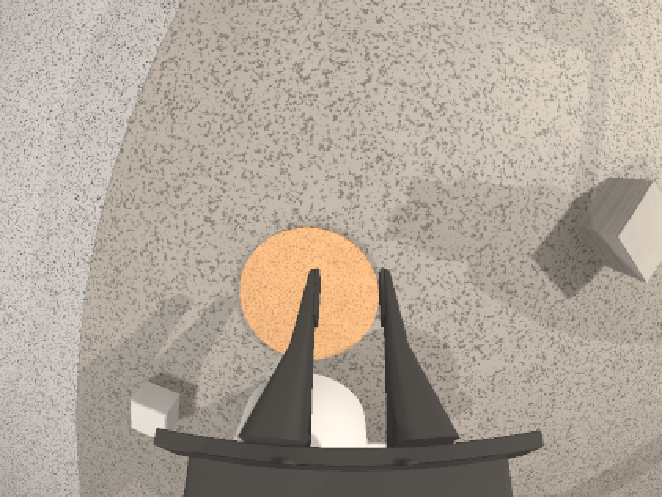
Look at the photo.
depth at the surface at [261, 140] - 8.1 inches.
measured depth of the coaster seen at [283, 285] - 8.7 inches.
depth to the surface at [654, 8] - 6.7 inches.
Distance (the cube seen at [629, 227], the coaster seen at [283, 285]) - 8.5 inches.
the cube seen at [629, 227] depth - 6.5 inches.
